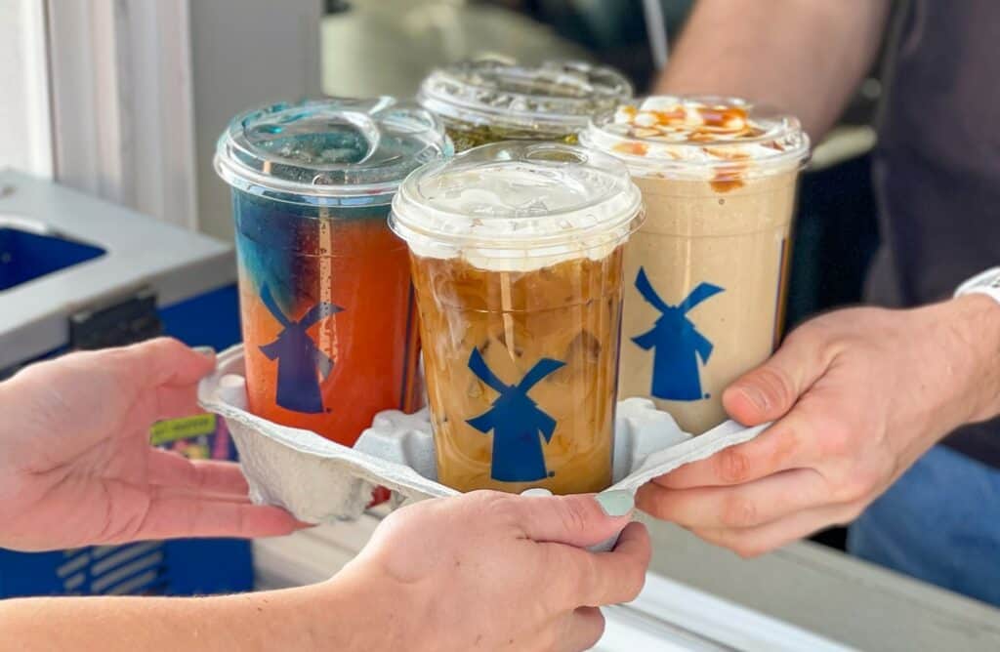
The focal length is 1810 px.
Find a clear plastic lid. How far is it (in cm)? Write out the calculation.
Position in the image: (517, 205)
Edges: (393, 211), (641, 199)
Span in the image = sqrt((641 - 393)^2 + (211 - 199)^2) = 248 px
Real span: about 9.8 cm
Distance from the camera = focal length * real span / span in the image = 1810 * 9.8 / 248 = 71.5 cm
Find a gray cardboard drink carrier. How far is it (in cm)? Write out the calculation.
Position in the image: (410, 450)
Edges: (242, 454), (766, 426)
Span in the image = sqrt((766 - 242)^2 + (454 - 426)^2) = 525 px
Real span: about 22.8 cm
Distance from the camera = focal length * real span / span in the image = 1810 * 22.8 / 525 = 78.6 cm
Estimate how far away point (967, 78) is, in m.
1.043
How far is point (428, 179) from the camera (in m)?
0.737
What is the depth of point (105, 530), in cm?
84.4
